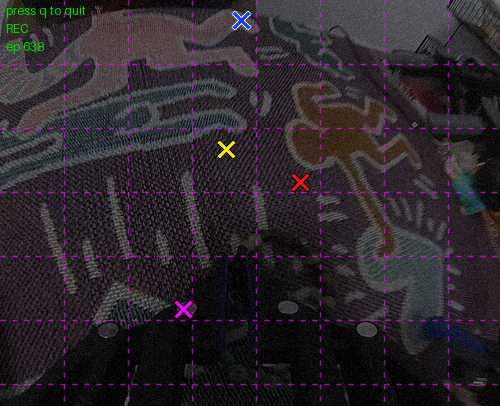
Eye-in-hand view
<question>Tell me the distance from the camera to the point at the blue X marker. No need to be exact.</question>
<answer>~27 cm</answer>
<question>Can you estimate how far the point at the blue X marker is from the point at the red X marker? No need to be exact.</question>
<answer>~24 cm</answer>
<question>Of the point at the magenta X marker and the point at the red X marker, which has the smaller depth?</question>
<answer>The point at the magenta X marker</answer>
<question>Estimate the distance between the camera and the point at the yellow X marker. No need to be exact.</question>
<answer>~18 cm</answer>
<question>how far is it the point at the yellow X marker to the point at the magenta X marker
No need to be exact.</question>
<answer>~13 cm</answer>
